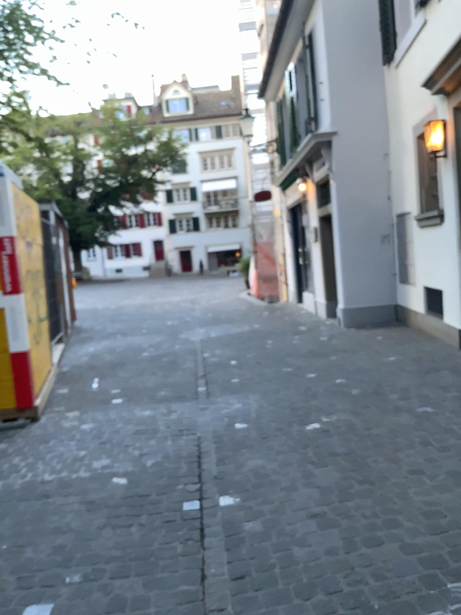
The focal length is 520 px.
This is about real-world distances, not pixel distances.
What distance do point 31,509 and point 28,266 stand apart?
2562mm

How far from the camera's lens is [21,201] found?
4.73 metres

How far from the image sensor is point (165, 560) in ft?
7.53

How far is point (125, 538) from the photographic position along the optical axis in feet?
8.18

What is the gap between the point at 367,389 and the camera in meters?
4.35

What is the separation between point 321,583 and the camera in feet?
6.54

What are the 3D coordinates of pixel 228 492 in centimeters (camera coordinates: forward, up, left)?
(286, -106, 1)

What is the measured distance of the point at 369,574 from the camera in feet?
6.59

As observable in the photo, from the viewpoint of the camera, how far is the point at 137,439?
3857 mm

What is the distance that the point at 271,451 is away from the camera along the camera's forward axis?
3354 millimetres

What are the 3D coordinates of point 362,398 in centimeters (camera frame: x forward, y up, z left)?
(413, -78, -106)

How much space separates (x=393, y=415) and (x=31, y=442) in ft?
8.90

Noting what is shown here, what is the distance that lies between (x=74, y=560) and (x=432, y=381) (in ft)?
10.3

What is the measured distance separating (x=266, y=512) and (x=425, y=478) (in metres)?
0.85

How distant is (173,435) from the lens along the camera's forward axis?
12.8ft

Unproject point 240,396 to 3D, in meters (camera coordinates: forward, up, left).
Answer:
(4.82, -0.89, -0.10)

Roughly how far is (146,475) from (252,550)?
109cm
